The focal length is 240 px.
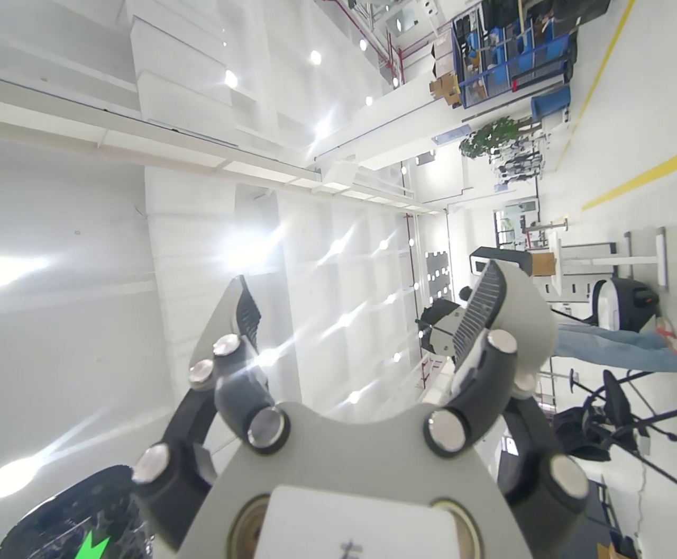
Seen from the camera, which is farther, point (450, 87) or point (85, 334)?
point (450, 87)

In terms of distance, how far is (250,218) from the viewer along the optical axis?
4824 millimetres

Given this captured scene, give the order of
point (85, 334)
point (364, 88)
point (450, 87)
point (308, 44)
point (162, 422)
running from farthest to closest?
point (364, 88) > point (308, 44) > point (450, 87) > point (162, 422) > point (85, 334)

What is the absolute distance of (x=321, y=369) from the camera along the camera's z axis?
5088 mm

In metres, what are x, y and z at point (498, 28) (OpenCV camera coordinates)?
(2.097, -3.491, 3.545)

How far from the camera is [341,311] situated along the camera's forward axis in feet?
18.64

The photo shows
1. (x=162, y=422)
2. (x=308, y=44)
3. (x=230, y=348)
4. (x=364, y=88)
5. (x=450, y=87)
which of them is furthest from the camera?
(x=364, y=88)

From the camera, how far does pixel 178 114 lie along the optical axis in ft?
11.50

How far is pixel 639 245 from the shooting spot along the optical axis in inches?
84.73

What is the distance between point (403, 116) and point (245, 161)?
335.5cm

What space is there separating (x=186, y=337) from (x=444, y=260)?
666.4 cm

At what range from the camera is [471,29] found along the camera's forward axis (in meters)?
3.87

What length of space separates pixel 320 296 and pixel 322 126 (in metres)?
3.86

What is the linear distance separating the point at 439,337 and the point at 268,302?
5035 mm

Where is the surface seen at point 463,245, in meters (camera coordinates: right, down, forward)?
(3.172, -0.465, 7.129)

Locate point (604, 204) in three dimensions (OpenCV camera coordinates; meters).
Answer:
(3.017, -0.701, 2.896)

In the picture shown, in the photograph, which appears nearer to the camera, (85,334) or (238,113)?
(85,334)

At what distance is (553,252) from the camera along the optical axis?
2.31 m

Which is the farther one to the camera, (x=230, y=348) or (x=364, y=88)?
(x=364, y=88)

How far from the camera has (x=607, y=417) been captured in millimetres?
1818

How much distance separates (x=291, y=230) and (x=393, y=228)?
3417mm

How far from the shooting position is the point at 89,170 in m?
3.38

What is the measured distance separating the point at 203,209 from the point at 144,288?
1573 mm
